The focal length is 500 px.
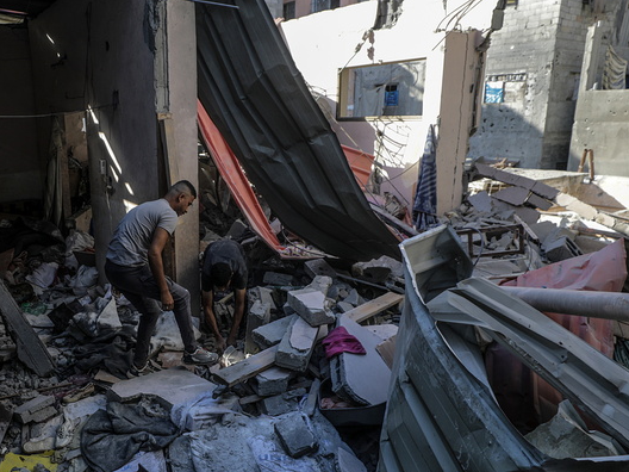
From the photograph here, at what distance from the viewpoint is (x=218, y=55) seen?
4.88 metres

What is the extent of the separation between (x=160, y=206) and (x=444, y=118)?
261 inches

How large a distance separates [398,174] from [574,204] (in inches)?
140

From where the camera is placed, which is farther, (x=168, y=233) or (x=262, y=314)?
(x=262, y=314)

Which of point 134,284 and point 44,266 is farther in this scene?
point 44,266

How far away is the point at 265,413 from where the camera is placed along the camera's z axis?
12.3 ft

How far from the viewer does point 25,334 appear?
3.99 m

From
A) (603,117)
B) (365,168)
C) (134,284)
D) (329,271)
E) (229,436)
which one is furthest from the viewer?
(603,117)

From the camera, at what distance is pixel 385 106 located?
1392 centimetres

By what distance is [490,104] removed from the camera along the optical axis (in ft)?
56.2

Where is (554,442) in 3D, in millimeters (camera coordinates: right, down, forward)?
(680, 588, 1543)

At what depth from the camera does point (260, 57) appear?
4.70m

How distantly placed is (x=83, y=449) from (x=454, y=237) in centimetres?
275

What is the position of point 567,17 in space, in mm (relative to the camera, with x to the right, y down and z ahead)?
(7272, -6365, 14773)

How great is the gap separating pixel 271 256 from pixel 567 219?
19.0ft

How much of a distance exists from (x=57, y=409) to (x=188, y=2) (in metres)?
3.74

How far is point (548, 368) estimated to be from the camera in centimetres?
172

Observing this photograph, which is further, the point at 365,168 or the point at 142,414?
the point at 365,168

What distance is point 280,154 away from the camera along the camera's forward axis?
203 inches

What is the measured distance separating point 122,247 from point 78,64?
11.6ft

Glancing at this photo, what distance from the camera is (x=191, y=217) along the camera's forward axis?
495 centimetres

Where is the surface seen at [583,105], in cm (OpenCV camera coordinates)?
(756, -374, 1468)

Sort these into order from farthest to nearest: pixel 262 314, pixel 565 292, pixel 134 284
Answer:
pixel 262 314, pixel 134 284, pixel 565 292
